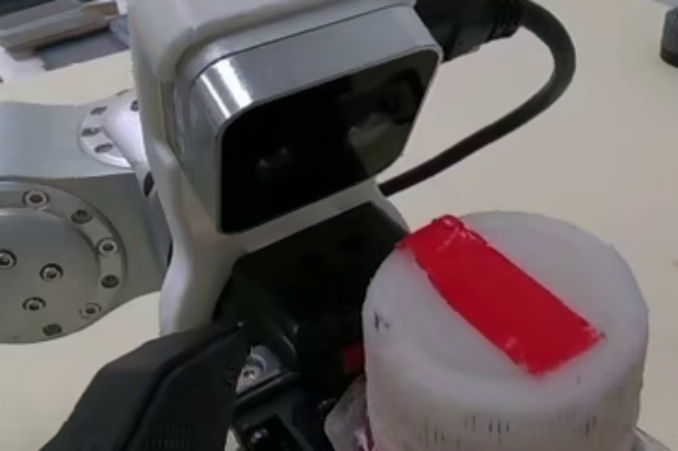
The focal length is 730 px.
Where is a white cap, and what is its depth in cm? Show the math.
Position in the image: (502, 444)
Edges: (366, 368), (643, 368)
Size in the image = 643 - 366 = 277 px
Physical size ≈ 3.8 cm
Distance from the camera = focal length * physical size / size in the image = 730 * 3.8 / 277 = 10.0 cm
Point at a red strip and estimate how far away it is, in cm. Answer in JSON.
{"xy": [508, 305], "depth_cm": 10.1}
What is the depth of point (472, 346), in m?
0.098
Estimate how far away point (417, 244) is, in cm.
11.0
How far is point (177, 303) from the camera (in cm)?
16.2
